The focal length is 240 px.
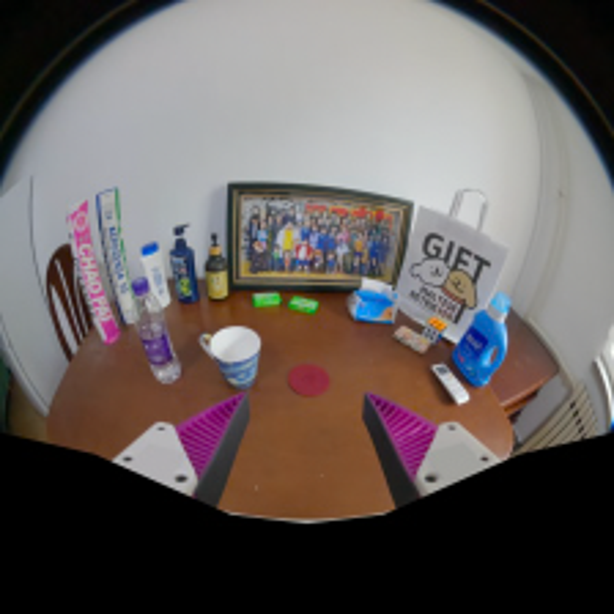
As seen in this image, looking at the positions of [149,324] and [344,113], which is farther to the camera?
[344,113]

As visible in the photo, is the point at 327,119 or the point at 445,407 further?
the point at 327,119

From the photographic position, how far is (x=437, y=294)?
2.102ft

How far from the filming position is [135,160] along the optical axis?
20.76 inches

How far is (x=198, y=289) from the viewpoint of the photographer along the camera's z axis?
75.1cm

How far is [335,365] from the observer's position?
539 mm

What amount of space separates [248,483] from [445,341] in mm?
655

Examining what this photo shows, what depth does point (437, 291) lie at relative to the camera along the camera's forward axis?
25.14 inches

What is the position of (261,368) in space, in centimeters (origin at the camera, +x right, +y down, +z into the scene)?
(-10.3, 13.8, 50.8)

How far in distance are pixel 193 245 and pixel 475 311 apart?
919 millimetres

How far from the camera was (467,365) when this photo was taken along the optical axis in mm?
510

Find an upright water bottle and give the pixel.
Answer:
[157, 335]

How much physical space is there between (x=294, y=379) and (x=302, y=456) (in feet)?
0.574

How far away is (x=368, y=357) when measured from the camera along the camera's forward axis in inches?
22.50

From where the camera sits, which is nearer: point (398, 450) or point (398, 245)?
point (398, 450)

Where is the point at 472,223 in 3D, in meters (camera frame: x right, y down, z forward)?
(0.737, -0.369, 0.837)

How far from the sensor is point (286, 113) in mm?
556

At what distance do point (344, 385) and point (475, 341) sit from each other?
356 millimetres
